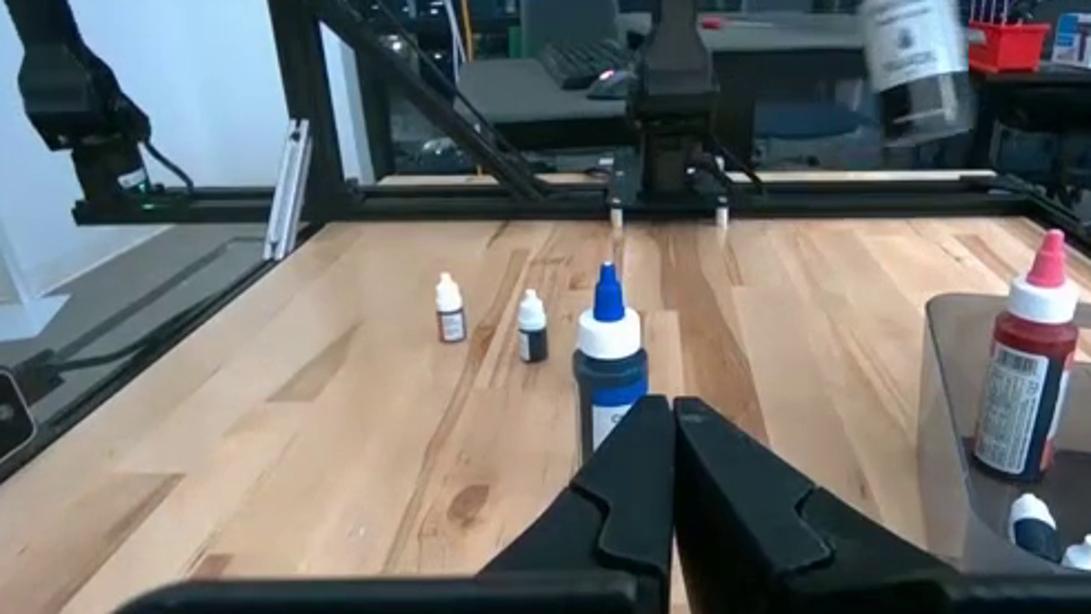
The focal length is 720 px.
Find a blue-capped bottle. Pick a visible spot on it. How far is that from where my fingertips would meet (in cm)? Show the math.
Where the fingertips would meet: at (675, 423), depth ≈ 10.9 cm
Blue-capped bottle: at (612, 363), depth ≈ 31.4 cm
Ahead = object depth - fingertip depth = 31.4 - 10.9 = 20.5 cm
Right of the fingertips ≈ -0.7 cm
Down from the fingertips ≈ 0.9 cm
Straight-line distance = sqrt(ahead^2 + right^2 + down^2) = sqrt(20.5^2 + (-0.7)^2 + 0.9^2) = 20.5 cm
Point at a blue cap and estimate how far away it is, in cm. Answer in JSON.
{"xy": [607, 312], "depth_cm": 31.4}
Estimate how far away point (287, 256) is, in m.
0.678
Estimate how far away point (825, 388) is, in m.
0.442
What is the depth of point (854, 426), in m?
0.407
